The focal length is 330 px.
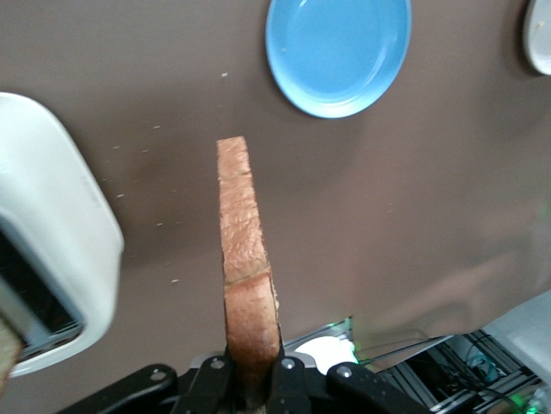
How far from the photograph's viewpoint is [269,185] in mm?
495

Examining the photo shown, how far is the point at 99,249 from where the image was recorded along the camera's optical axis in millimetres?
328

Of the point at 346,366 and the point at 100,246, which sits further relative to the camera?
the point at 100,246

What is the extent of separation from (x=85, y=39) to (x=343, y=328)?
0.662m

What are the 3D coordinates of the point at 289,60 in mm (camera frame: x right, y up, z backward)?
(14, 188, -417)

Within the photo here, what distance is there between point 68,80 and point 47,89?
0.022 m

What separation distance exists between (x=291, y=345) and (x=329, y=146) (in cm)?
41.3

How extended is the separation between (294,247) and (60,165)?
14.17 inches

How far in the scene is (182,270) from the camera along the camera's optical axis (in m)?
0.506

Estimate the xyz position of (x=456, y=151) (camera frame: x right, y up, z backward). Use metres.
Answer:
(0.324, 0.108, -0.603)

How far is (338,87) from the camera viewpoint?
1.494 ft

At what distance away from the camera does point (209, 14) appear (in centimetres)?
37.0

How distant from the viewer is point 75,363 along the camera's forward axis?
1.679 ft

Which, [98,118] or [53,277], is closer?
[53,277]

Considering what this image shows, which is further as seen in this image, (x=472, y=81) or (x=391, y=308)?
(x=391, y=308)

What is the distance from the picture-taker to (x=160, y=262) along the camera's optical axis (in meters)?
0.486

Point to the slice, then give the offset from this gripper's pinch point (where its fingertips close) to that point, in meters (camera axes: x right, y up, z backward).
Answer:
(244, 250), offset (-0.003, 0.047, 0.036)

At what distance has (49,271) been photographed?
26.7 centimetres
